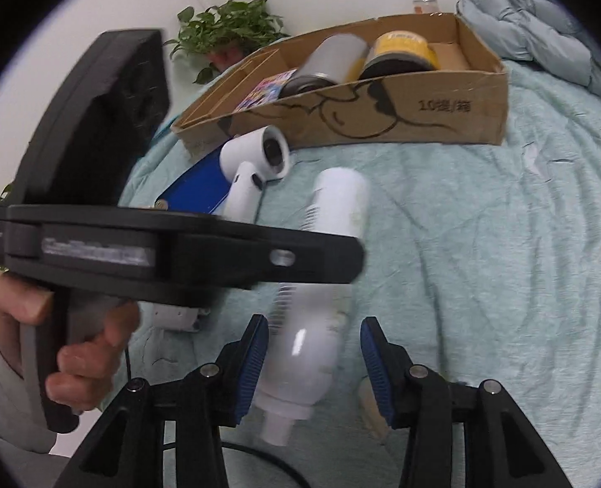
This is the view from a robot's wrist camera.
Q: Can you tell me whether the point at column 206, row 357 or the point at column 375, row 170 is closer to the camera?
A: the point at column 206, row 357
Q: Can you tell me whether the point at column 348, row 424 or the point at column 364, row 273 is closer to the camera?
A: the point at column 348, row 424
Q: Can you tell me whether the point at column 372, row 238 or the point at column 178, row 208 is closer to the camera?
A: the point at column 372, row 238
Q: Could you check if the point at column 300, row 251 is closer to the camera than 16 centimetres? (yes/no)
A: yes
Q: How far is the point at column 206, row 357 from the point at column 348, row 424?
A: ~11.8 centimetres
